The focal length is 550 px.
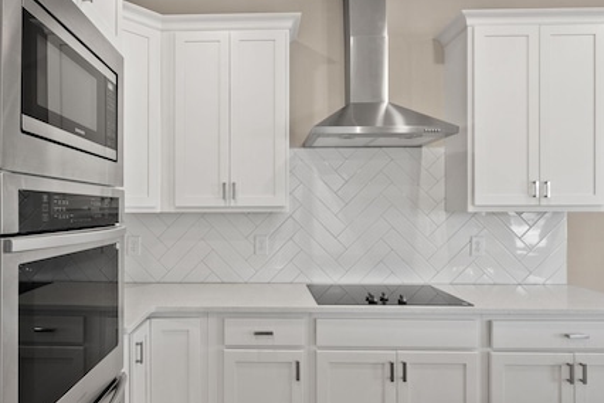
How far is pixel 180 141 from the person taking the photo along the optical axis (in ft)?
9.34

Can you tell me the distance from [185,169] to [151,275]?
71 centimetres

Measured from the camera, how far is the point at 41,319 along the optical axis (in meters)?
1.05

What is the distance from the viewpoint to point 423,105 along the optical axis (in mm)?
3273

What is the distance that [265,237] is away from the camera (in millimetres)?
3190

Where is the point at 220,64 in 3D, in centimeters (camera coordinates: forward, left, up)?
(287, 43, 72)

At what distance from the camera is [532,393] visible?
267 cm

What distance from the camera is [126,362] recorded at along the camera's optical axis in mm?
2144

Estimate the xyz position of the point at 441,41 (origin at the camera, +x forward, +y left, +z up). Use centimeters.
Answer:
(324, -79, 92)

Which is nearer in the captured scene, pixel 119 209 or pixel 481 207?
pixel 119 209

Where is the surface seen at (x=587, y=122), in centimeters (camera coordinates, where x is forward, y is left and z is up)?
(295, -143, 40)

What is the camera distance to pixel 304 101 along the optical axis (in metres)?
3.23

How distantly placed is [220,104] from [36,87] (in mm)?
1886

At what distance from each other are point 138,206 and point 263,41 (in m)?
1.08

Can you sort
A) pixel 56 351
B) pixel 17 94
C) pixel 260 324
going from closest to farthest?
pixel 17 94 → pixel 56 351 → pixel 260 324

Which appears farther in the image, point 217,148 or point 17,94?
point 217,148

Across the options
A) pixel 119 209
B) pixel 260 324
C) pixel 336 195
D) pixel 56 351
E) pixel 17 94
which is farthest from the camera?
pixel 336 195

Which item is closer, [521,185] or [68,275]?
[68,275]

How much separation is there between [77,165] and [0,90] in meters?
0.38

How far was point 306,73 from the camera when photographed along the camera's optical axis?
3231 millimetres

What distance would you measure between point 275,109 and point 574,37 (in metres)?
1.56

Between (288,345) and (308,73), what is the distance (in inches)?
61.6

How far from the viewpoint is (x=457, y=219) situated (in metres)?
3.27
